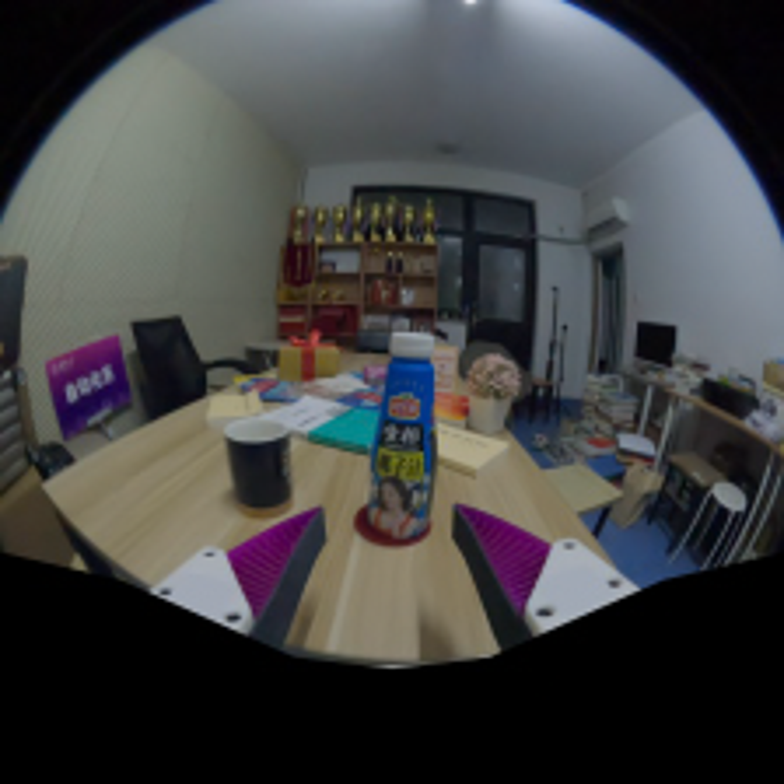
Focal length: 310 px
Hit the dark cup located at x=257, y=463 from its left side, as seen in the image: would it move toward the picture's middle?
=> yes
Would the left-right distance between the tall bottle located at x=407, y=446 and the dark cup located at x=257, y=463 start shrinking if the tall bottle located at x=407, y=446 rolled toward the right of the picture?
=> no
